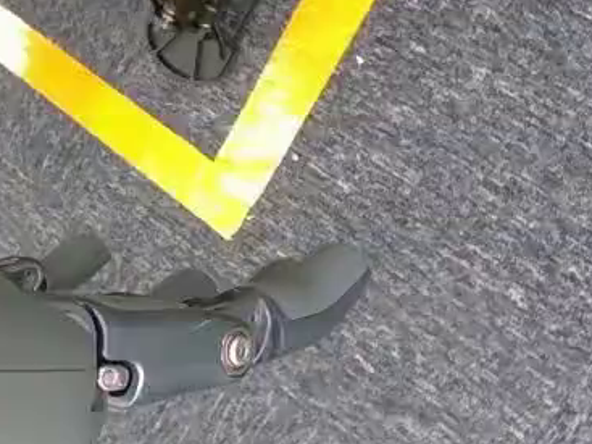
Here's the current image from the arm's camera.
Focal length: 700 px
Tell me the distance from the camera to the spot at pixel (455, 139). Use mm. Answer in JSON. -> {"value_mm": 588}
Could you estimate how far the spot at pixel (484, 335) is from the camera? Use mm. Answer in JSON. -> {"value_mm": 612}
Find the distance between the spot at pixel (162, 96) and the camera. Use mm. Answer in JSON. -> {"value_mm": 682}
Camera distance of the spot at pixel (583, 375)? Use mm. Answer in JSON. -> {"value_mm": 590}
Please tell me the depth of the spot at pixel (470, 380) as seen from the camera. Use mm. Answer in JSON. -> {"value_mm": 624}
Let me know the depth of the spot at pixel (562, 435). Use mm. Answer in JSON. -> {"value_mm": 605}
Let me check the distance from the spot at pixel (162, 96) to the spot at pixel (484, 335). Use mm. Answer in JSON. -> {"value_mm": 364}
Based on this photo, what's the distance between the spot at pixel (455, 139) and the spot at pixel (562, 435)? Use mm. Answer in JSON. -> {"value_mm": 248}
